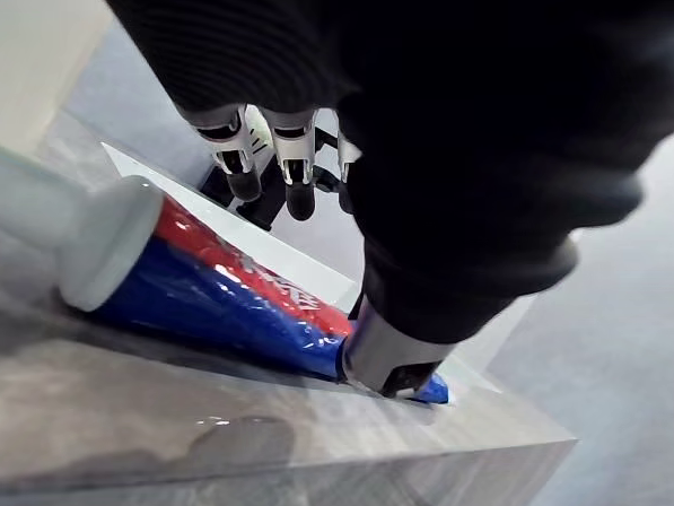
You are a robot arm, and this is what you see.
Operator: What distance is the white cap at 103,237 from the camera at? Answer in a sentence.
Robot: Looking through the camera, the white cap at 103,237 is about 83 mm away.
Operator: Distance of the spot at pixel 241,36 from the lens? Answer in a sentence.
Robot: The camera depth at the spot at pixel 241,36 is 64 mm.
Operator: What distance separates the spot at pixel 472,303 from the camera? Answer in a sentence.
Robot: The distance from the camera to the spot at pixel 472,303 is 67 mm.
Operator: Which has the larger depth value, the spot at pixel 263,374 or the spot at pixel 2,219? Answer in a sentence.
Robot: Checking the spot at pixel 263,374 against the spot at pixel 2,219, the farther from the camera turns out to be the spot at pixel 263,374.
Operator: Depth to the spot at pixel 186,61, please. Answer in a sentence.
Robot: From where the picture was taken, the spot at pixel 186,61 is about 74 mm away.
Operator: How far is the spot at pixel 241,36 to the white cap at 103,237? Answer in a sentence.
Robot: In the real scene, the spot at pixel 241,36 and the white cap at 103,237 are separated by 56 mm, point to point.
